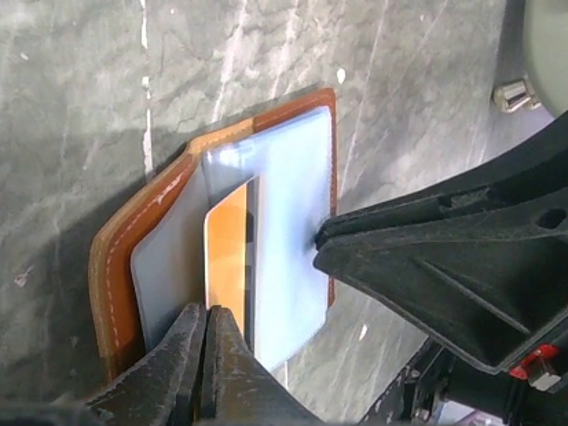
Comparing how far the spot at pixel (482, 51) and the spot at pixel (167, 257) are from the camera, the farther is the spot at pixel (482, 51).
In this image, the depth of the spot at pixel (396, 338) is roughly 15.5 in.
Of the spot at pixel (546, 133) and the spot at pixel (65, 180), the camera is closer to the spot at pixel (65, 180).
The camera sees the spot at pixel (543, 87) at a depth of 17.7 in.
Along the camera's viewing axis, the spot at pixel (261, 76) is 7.5 in out.
